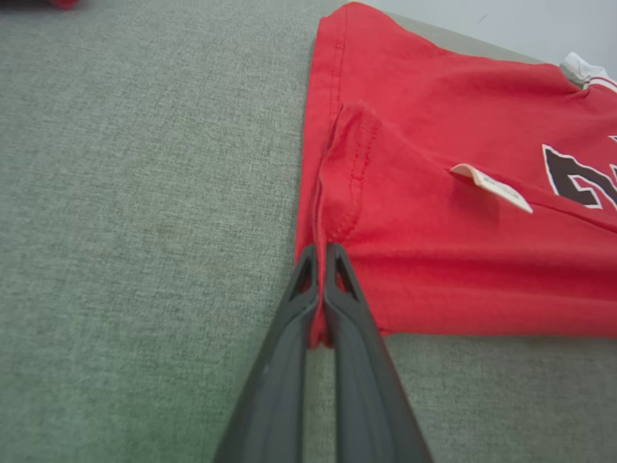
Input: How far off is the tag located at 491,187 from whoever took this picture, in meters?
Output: 0.130 meters
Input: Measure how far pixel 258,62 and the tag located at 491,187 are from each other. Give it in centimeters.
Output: 14.2 centimeters
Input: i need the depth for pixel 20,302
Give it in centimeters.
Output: 9.8 centimeters
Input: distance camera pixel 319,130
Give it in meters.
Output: 0.150 meters
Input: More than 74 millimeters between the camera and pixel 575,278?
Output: yes
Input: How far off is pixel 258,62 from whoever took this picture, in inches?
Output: 7.1 inches
